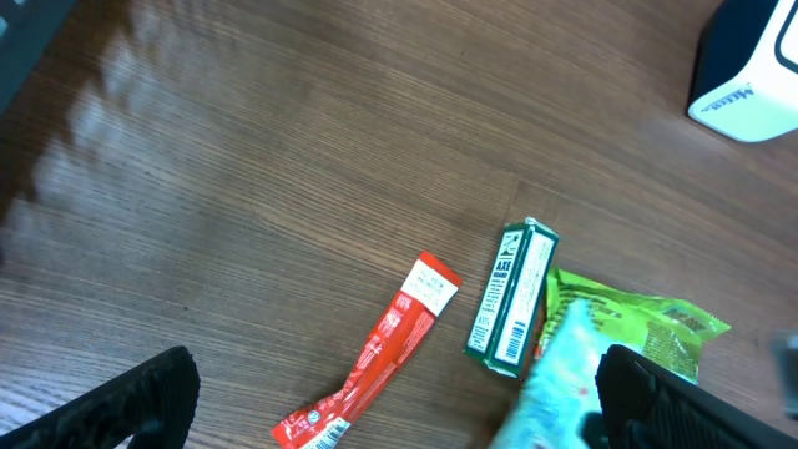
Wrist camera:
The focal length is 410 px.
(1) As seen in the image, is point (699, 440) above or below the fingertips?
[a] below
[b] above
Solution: a
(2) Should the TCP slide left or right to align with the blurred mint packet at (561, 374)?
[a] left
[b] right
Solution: b
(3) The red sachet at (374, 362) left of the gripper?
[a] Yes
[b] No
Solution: a
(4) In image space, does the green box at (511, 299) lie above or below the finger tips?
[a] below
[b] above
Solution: b
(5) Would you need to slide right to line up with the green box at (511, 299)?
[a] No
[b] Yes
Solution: b
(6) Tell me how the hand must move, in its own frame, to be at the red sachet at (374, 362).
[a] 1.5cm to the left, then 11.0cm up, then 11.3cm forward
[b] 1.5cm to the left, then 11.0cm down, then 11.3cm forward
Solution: b
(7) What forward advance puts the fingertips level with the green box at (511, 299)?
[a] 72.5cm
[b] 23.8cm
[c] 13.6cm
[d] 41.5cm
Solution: c
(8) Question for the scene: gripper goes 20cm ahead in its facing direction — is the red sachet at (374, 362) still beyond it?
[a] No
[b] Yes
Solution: a
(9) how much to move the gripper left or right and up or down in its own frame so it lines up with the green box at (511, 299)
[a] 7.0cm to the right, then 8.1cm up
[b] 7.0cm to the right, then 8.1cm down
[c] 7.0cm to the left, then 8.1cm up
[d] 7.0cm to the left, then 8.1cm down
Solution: b
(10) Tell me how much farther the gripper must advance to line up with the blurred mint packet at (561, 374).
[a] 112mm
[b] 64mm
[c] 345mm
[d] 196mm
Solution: a
